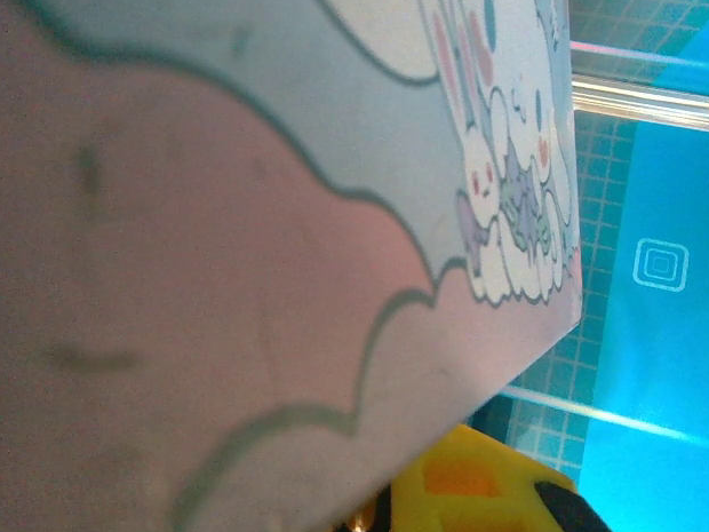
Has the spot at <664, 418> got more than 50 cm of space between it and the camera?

yes

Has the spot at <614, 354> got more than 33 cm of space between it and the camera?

yes

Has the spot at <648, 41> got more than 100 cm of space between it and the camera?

no

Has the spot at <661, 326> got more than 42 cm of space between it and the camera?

yes

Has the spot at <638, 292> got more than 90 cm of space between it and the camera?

no

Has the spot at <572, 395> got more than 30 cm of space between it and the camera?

yes

